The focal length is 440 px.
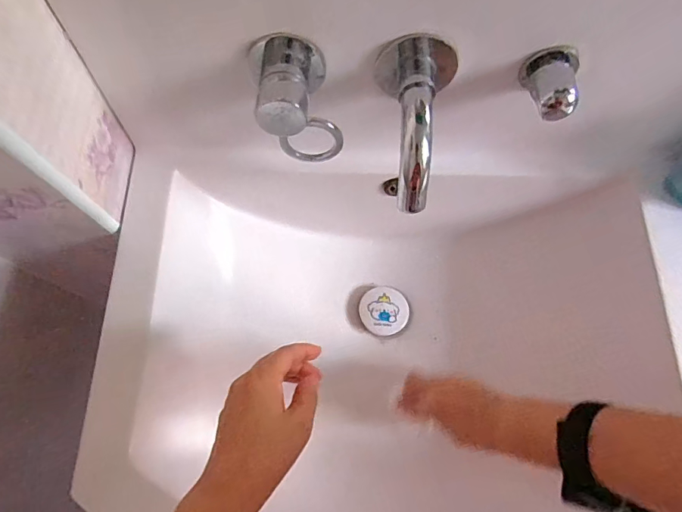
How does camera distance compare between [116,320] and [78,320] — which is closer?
[116,320]

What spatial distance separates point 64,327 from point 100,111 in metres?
0.343

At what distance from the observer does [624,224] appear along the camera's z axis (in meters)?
0.488

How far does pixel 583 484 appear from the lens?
1.194 feet

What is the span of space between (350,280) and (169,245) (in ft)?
0.780

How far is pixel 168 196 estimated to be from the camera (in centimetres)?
47.7

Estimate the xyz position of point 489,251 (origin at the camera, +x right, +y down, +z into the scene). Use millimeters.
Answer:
(182, -5, 566)

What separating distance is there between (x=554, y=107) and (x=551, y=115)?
12mm

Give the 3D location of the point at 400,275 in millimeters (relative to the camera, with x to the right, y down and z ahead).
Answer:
(76, 26, 592)

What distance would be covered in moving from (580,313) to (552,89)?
254 millimetres

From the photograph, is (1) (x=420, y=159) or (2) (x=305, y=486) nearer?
(1) (x=420, y=159)

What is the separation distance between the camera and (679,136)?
47.9 cm

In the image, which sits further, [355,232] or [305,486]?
[355,232]

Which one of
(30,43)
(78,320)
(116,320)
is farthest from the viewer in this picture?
(78,320)

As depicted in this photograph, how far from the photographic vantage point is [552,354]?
516mm

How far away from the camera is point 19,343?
54.6 centimetres

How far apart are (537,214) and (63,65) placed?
508mm

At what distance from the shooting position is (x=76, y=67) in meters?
0.371

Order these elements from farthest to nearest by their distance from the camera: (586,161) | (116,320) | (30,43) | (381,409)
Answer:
(381,409), (586,161), (116,320), (30,43)

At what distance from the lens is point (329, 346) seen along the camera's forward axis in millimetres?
574

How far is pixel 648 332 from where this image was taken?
458 millimetres

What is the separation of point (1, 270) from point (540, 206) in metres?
0.654

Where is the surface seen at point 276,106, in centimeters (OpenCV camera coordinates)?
(-5.4, -12.4, 36.5)
